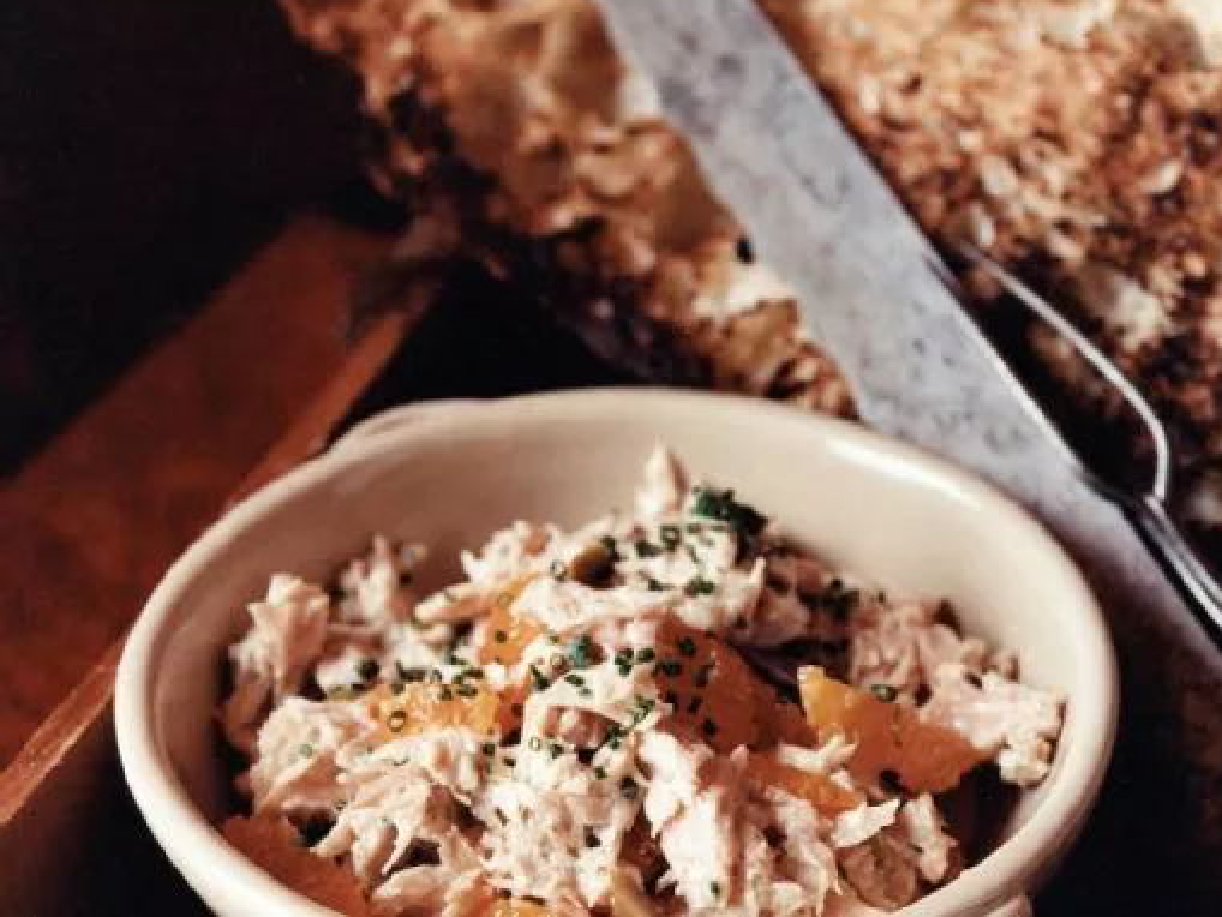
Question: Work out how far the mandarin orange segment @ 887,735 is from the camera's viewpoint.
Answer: 29.7 cm from the camera.

